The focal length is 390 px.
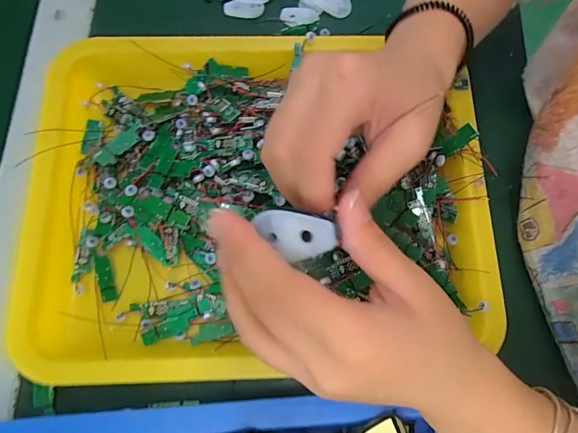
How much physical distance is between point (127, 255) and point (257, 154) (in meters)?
0.12

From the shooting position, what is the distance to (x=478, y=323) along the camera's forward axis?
25.4 centimetres

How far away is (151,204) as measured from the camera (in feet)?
0.98

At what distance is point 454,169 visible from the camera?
0.29 m

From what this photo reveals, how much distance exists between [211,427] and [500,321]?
0.647 feet

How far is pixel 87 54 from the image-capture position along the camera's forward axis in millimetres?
329

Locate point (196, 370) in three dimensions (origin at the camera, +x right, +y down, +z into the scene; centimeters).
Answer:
(-6.0, 10.0, 25.1)

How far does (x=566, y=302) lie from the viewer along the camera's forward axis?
9.61 inches

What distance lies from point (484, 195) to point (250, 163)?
174 millimetres

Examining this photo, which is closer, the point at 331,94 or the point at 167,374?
the point at 331,94

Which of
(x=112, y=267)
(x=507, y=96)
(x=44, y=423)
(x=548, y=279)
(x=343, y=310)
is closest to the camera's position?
(x=343, y=310)

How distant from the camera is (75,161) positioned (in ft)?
1.03

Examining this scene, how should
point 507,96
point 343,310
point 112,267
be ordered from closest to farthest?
point 343,310 < point 112,267 < point 507,96

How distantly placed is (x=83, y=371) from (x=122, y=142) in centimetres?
16.9

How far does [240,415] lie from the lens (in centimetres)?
23.3

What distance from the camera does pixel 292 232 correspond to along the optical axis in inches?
6.17

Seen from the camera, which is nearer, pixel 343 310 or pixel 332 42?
pixel 343 310

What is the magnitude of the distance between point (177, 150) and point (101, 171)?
0.209 ft

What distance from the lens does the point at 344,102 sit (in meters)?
0.16

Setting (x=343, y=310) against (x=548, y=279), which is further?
(x=548, y=279)

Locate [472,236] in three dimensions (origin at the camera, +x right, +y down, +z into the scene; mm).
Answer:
(135, 15, 281)

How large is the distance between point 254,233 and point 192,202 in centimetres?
15.0

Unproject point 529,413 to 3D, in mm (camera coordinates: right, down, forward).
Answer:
(115, 95, 178)
